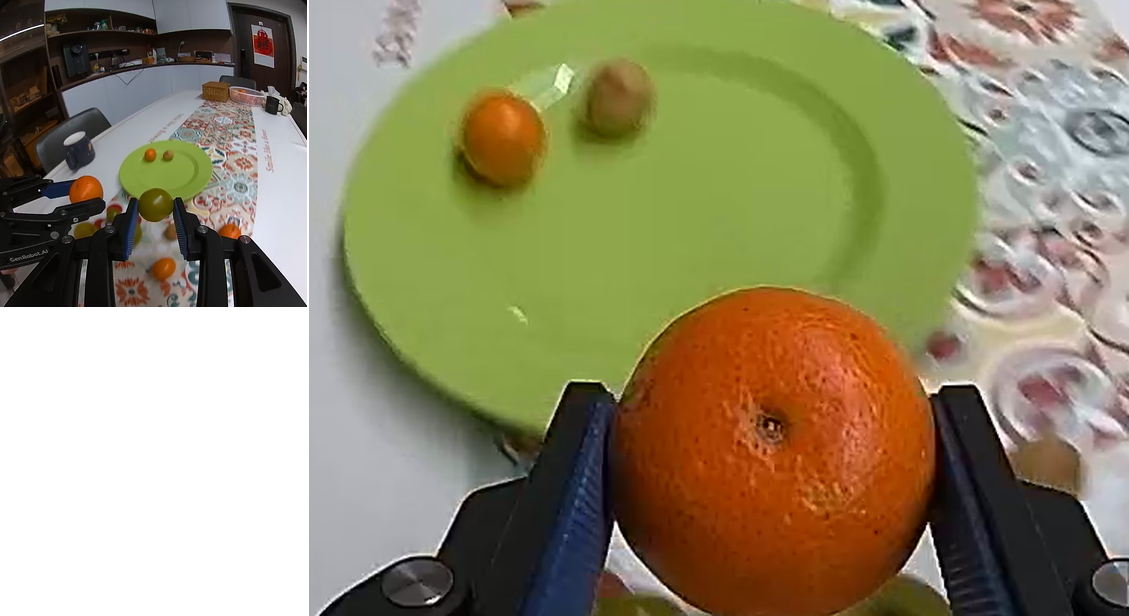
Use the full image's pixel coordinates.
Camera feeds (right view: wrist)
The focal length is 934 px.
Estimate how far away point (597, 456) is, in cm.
10.4
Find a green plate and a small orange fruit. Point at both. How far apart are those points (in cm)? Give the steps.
Green plate: at (870, 204), depth ≈ 32.2 cm
Small orange fruit: at (500, 137), depth ≈ 31.3 cm
Gap across the image ≈ 13.0 cm
Depth gap = 32.2 − 31.3 = 0.9 cm
Straight-line distance = √(gap across the image² + depth gap²) = √(13.0² + 0.9²) = 13.0 cm
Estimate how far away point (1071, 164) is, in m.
0.355
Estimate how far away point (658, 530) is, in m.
0.100
